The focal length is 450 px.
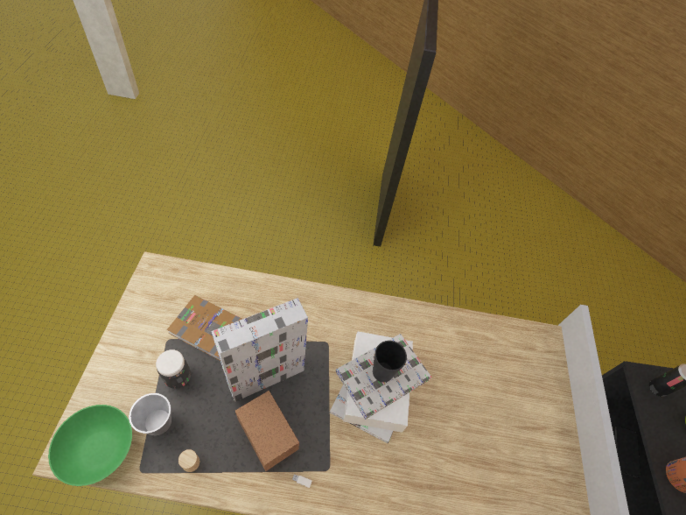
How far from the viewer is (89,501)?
1.74m

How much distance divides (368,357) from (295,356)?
0.18 m

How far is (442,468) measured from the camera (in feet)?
3.54

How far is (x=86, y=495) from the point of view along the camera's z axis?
5.755 ft

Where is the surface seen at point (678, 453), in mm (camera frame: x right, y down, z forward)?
(934, 544, 1258)

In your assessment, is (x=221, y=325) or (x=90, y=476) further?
(x=221, y=325)

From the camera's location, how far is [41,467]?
995 mm

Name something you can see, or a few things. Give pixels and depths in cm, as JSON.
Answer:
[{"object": "cup", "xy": [388, 359], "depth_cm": 109.7}, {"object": "book", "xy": [201, 324], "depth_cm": 120.2}, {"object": "box", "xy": [267, 430], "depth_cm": 102.0}]

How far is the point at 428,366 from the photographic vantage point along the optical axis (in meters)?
1.22

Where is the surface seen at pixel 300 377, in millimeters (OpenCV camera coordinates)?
(-109, 311, 1169)

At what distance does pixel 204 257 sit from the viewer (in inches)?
95.82

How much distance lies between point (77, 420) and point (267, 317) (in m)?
0.52

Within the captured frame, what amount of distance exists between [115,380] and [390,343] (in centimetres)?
68.8

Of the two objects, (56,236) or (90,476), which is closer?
(90,476)

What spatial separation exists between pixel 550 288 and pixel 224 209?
1.92 m

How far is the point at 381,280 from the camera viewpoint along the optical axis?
2.46 metres

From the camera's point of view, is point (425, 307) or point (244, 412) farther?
point (425, 307)

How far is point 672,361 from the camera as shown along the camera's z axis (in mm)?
2360
